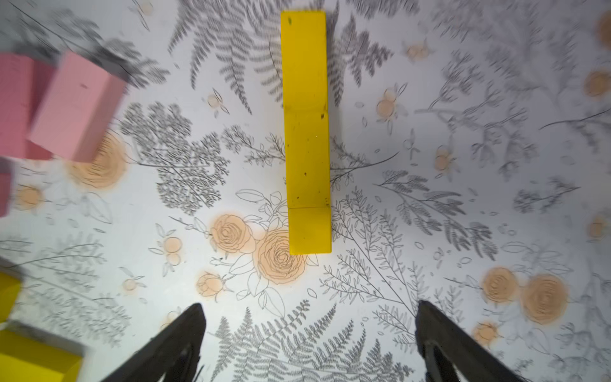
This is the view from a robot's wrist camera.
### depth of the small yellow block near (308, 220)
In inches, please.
The small yellow block near (308, 220) sits 6 inches from the camera.

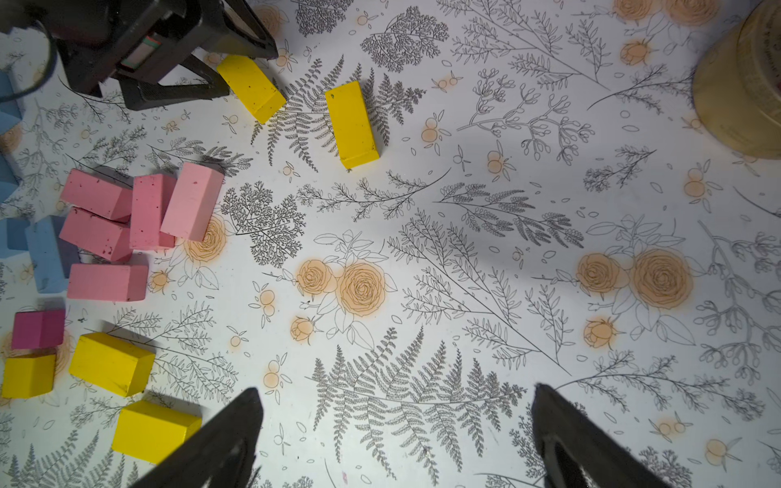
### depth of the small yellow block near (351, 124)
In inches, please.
The small yellow block near (351, 124) sits 9 inches from the camera.

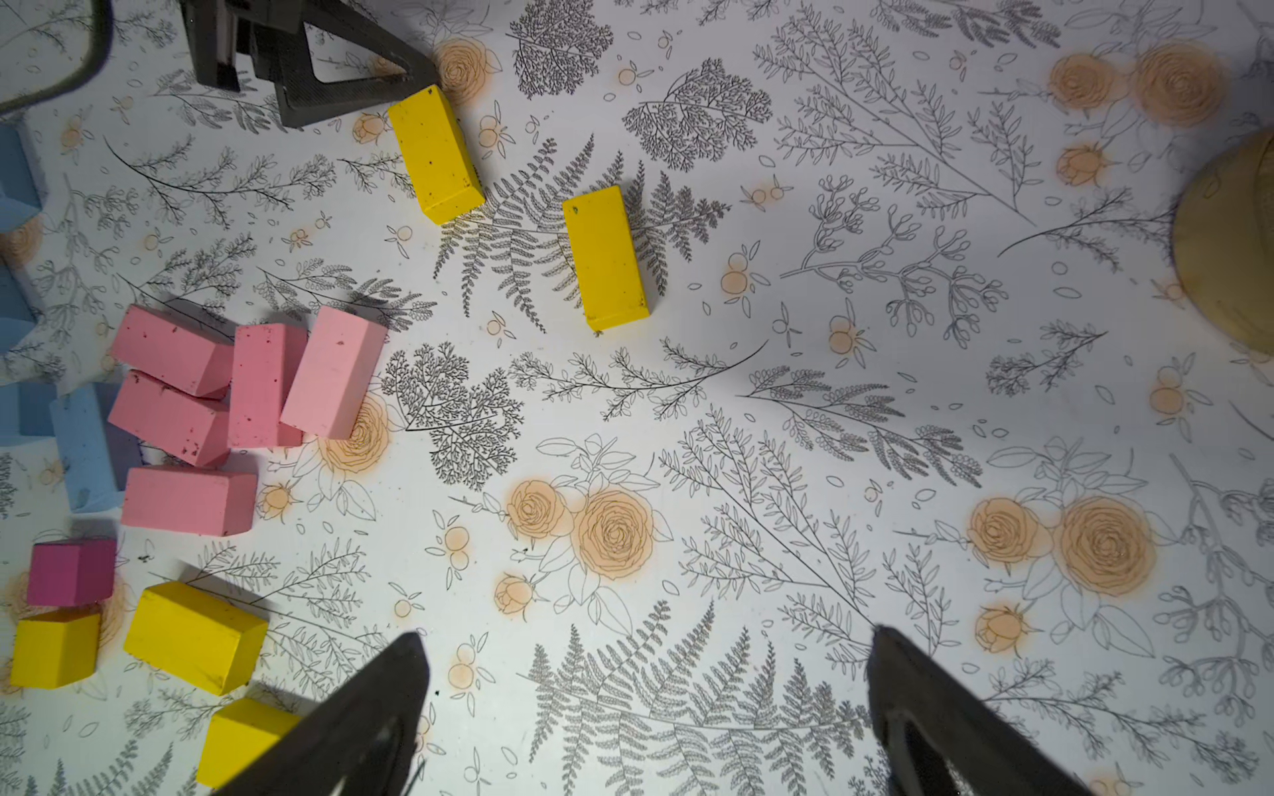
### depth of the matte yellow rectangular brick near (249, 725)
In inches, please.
The matte yellow rectangular brick near (249, 725) sits 8 inches from the camera.

